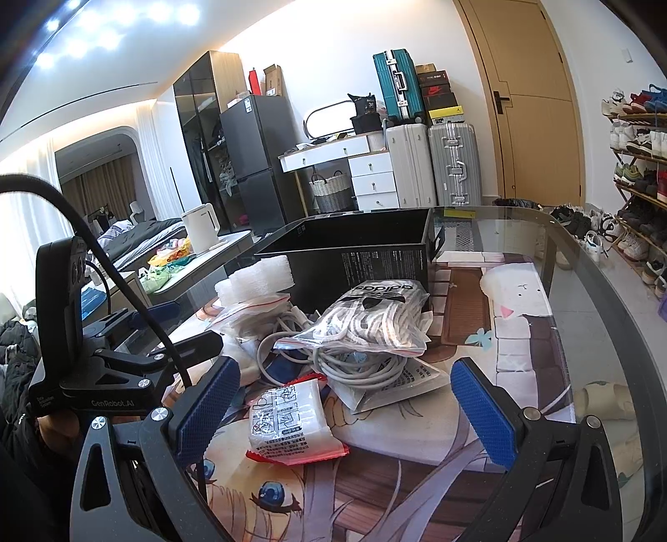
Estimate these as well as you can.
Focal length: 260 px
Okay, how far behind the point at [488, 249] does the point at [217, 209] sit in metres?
2.479 metres behind.

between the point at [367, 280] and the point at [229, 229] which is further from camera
The point at [229, 229] is further.

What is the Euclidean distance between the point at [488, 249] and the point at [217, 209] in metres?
It's about 3.216 metres.

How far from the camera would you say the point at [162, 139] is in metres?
I'd estimate 2.434 metres.

